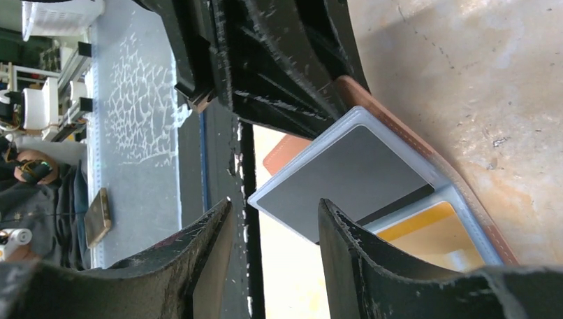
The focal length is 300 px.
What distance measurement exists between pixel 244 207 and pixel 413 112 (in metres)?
0.17

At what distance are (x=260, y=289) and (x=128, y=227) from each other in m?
0.32

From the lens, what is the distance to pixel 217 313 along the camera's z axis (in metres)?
0.11

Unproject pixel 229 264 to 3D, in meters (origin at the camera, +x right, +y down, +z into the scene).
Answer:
(-0.050, 0.101, 0.289)

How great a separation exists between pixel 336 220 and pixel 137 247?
1.419 feet

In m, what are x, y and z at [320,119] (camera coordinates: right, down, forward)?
(0.019, -0.020, 0.148)

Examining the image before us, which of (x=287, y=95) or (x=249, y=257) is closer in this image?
(x=287, y=95)

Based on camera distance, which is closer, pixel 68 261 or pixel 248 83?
pixel 248 83

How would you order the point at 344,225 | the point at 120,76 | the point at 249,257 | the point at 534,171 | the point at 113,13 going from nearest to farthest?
the point at 344,225, the point at 534,171, the point at 249,257, the point at 120,76, the point at 113,13

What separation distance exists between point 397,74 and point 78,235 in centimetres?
100.3

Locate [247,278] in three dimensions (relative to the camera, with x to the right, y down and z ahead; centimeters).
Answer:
(-3.0, 10.7, 27.0)

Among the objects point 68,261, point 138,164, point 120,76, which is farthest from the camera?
point 68,261

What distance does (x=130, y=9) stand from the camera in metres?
0.48

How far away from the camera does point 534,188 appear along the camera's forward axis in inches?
4.98

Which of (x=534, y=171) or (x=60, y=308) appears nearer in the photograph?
(x=60, y=308)

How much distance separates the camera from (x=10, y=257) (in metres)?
0.85

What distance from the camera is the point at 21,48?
484.2 centimetres

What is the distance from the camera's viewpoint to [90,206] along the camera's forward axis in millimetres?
617

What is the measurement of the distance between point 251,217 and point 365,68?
158mm

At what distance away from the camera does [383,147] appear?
136 millimetres

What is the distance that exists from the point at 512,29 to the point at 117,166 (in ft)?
1.83

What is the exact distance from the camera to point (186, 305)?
73mm

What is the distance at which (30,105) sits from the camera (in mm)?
803
